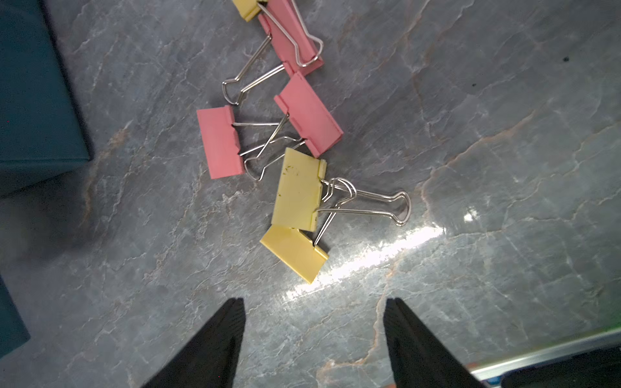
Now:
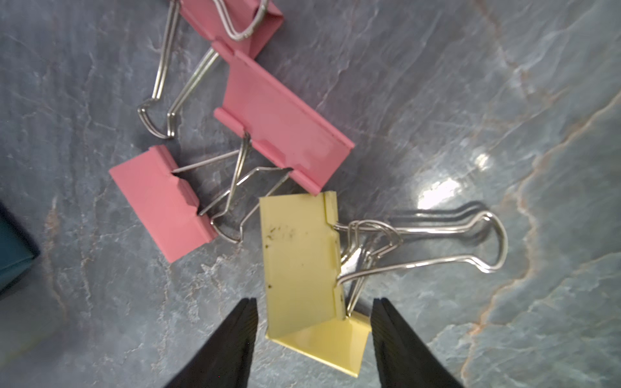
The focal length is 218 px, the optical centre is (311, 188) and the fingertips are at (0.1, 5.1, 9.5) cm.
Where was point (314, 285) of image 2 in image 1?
[303, 206]
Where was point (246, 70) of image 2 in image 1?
[300, 81]
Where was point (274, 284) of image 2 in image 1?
[281, 194]
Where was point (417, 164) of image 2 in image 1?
[374, 158]
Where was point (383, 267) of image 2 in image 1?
[343, 209]
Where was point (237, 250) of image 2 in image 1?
[252, 188]
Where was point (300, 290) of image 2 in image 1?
[294, 205]
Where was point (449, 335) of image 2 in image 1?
[373, 276]
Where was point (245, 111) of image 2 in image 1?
[290, 101]
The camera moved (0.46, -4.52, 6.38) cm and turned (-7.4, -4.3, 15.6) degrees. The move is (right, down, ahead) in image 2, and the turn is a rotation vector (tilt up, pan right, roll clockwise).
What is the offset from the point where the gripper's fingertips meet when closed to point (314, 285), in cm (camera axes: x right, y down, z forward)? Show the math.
Match in image 1: (303, 206)
Lens distortion: small
With the camera's turn undone = (303, 206) rotated by (7.4, 4.3, -15.6) degrees = (321, 177)
Disparity in y = 177 - 285 = -108 px
Pixels from centre = 177 - 188 = -11 px
Depth = (focal length * move down - pixels from centre * move ahead) / disparity = (218 * (-4.52) - (-11) * 6.38) / (-108) = (-985.36 - (-70.18)) / (-108) = -915.18 / (-108) = 8.5 cm
Right of the camera: about 0.1 cm
Down from the camera: about 3.5 cm
Offset = (right, down, depth) - fingertips = (0.1, 3.5, 8.5) - (0.1, 5.1, 9.5) = (0.0, -1.6, -1.0) cm
Is that point where the fingertips would close? no
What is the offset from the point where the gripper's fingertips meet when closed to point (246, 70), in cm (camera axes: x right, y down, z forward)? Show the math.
Match in image 1: (300, 81)
Lens distortion: small
With the camera's turn undone = (300, 81) rotated by (7.4, 4.3, -15.6) degrees = (282, 50)
Disparity in x = 282 - 246 = 36 px
Pixels from centre = 282 - 311 = -29 px
Depth = (focal length * move right - pixels from centre * move ahead) / disparity = (218 * 0.46 - (-29) * 6.38) / 36 = (100.28 - (-185.02)) / 36 = 285.3 / 36 = 7.9 cm
Right of the camera: about -2.4 cm
Down from the camera: about -4.0 cm
Offset = (right, down, depth) - fingertips = (-2.4, -4.0, 7.9) - (0.1, 5.1, 9.5) = (-2.5, -9.1, -1.6) cm
Is that point where the fingertips would close? no
